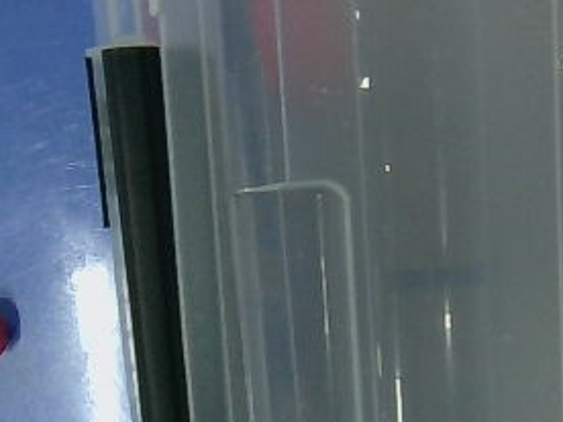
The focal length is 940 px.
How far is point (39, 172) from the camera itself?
46.8cm

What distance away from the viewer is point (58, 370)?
474 millimetres

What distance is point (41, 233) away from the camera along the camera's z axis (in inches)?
18.52

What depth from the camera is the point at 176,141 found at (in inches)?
11.67

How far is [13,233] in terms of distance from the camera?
47.1 cm

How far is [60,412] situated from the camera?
475 millimetres

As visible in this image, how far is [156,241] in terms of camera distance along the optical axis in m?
0.294

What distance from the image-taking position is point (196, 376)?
11.68 inches

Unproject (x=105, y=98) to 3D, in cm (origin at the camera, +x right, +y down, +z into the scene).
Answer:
(-5.4, -3.4, 29.8)

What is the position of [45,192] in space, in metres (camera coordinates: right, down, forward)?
(-0.115, -0.009, 0.469)

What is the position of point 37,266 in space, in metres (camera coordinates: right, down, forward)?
(-0.120, 0.028, 0.471)

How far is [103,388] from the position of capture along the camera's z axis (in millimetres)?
474
